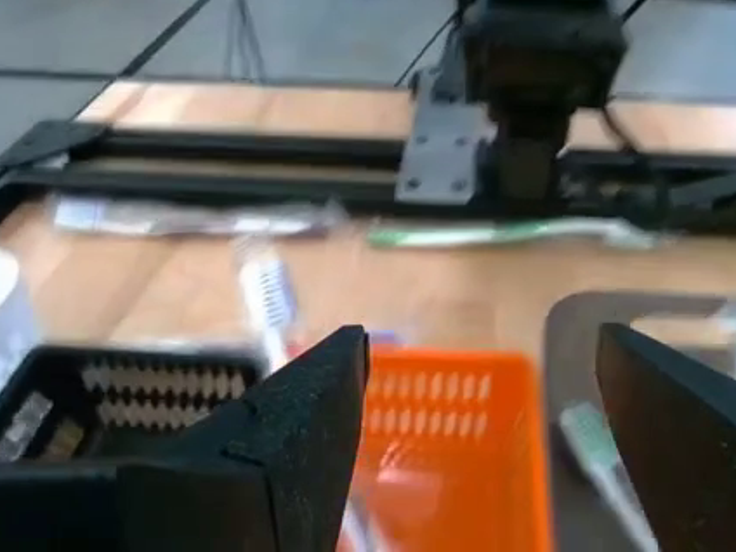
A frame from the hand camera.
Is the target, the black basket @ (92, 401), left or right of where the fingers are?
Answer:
Left.
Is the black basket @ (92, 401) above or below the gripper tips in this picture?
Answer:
Below.
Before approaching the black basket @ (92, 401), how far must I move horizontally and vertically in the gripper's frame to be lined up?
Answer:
Left by 16.6 cm; down by 10.2 cm.
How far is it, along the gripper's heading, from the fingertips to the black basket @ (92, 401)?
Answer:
12.2 cm.
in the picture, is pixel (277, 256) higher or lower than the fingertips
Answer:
Higher.
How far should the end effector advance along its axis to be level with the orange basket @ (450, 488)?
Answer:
10.3 cm.
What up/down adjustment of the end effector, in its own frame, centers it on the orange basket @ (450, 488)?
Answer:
Down by 13.3 cm.
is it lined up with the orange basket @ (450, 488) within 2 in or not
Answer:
No.
